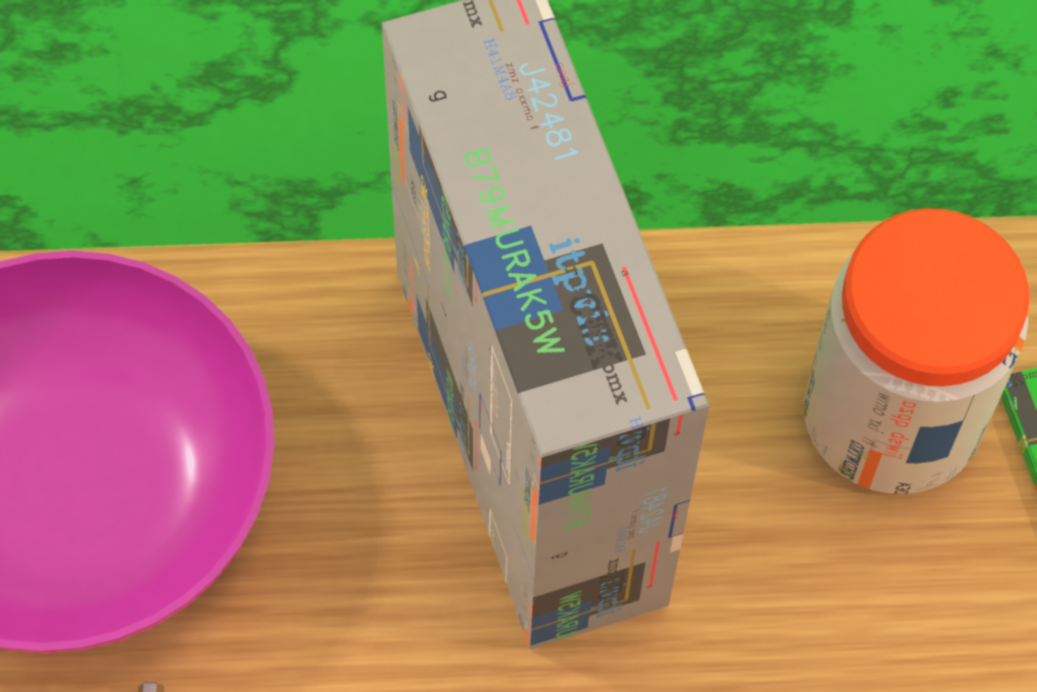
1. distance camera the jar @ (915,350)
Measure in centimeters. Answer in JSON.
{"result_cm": 94.7}
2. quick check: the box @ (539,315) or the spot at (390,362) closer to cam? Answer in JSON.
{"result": "box @ (539,315)"}
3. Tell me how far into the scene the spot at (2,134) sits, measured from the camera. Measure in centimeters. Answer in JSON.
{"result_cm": 142.9}
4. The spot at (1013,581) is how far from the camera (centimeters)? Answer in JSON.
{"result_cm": 103.5}
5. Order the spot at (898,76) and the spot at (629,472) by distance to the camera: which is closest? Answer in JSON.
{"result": "spot at (629,472)"}
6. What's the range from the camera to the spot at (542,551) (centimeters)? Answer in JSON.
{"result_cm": 92.2}
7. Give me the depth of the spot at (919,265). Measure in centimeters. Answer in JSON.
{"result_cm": 96.1}
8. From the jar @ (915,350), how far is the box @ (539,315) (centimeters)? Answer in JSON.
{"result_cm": 16.2}
